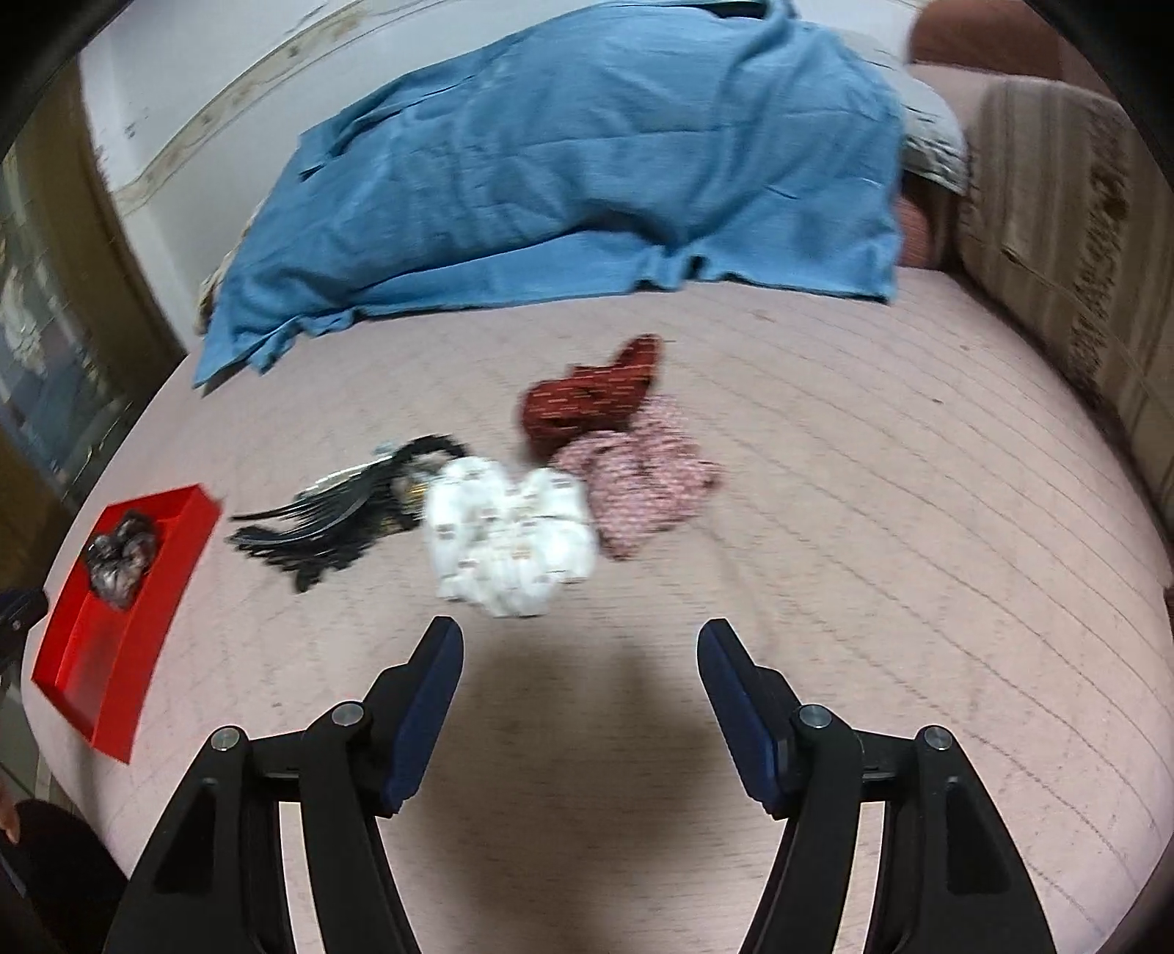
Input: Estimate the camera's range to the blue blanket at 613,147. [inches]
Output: Approximately 13.8 inches.
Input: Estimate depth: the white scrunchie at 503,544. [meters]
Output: Approximately 0.201 meters.
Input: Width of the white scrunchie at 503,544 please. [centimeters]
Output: Approximately 8.3 centimeters.
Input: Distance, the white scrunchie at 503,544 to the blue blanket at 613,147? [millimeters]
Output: Approximately 416 millimeters.
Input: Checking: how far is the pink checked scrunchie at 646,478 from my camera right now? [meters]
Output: Approximately 0.215 meters.
